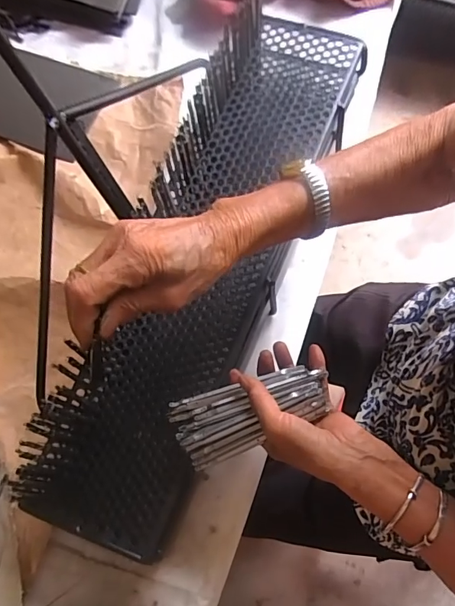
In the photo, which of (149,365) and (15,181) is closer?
(149,365)

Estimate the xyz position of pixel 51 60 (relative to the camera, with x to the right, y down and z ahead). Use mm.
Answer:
(-254, -330, 789)

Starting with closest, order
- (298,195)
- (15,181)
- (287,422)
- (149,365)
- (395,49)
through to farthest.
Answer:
1. (287,422)
2. (298,195)
3. (149,365)
4. (15,181)
5. (395,49)

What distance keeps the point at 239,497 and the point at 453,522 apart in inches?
9.36

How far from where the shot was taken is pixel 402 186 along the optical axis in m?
0.393

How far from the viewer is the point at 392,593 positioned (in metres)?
0.821

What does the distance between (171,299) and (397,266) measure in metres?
1.011

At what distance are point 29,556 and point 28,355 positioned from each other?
24.4 centimetres

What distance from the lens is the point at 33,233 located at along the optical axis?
634mm

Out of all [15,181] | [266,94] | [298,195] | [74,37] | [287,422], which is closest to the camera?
[287,422]

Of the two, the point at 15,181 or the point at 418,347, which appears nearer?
the point at 418,347

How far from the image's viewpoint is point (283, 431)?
0.325m

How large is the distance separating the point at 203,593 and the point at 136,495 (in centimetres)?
14.5

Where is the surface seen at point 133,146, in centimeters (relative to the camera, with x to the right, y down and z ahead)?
(-12.1, -19.0, 67.4)

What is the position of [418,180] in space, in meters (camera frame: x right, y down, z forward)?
(0.170, -0.095, 0.391)

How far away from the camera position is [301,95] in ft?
1.835

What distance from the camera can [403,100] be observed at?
56.30 inches

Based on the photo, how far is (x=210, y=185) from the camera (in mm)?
517

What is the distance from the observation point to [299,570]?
87.4cm

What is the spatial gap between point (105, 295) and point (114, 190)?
16.3 centimetres

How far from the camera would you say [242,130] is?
0.538 metres

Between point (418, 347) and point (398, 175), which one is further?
point (418, 347)
